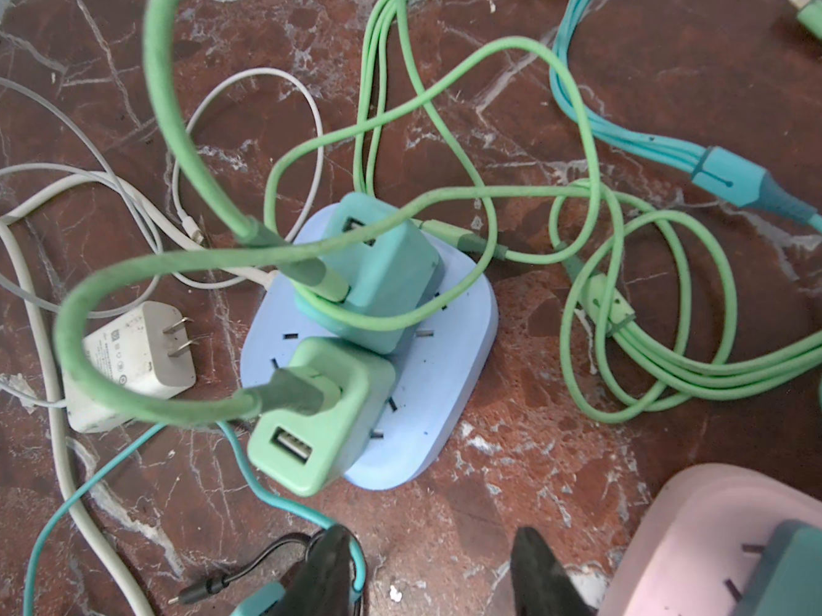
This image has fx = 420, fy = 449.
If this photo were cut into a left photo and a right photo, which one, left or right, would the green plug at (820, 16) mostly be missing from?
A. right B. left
B
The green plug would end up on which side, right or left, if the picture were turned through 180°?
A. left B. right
A
